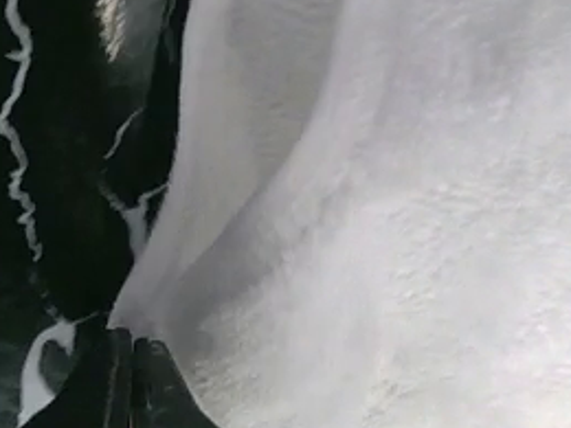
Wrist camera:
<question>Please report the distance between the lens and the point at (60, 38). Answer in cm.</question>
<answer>~12.6 centimetres.</answer>
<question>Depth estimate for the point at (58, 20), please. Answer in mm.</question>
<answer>~125 millimetres.</answer>
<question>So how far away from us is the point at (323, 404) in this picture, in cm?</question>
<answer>~17.6 centimetres.</answer>
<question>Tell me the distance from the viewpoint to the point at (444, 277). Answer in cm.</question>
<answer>~17.3 centimetres.</answer>
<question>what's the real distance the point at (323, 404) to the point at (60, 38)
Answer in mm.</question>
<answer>~92 millimetres.</answer>
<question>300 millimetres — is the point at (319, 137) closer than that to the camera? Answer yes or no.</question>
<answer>Yes.</answer>
